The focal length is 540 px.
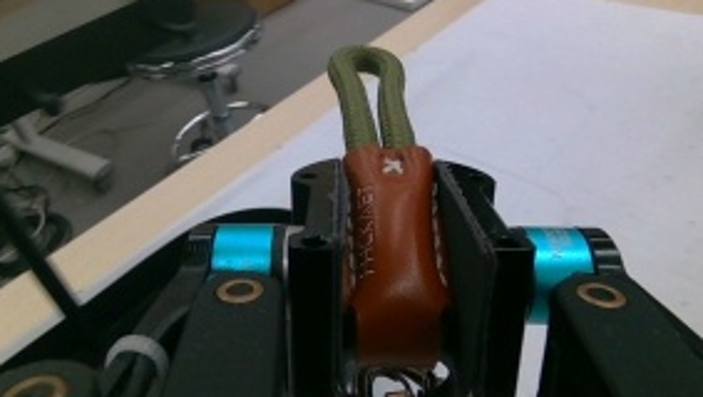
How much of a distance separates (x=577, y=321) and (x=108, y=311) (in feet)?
1.122

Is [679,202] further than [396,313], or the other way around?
[679,202]

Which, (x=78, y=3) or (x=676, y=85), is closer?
(x=676, y=85)

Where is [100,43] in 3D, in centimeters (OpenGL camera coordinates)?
(-11.8, 7.3, -24.8)

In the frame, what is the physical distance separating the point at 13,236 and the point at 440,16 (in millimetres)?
559

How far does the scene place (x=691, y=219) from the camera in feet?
1.185

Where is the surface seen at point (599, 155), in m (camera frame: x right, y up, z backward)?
(0.191, 0.034, -0.419)

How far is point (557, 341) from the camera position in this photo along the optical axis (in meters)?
0.070

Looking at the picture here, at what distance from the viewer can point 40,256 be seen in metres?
0.281

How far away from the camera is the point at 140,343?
65 millimetres

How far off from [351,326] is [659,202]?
359mm

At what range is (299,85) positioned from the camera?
74.87 inches

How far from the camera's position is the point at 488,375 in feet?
0.261

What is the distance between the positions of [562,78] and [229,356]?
510 mm

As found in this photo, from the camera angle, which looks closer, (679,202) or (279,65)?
(679,202)

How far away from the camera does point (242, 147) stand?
51.8cm

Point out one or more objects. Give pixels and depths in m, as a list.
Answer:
- brown leather key strap [388,244]: 0.091 m

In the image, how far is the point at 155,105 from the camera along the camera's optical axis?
1962mm
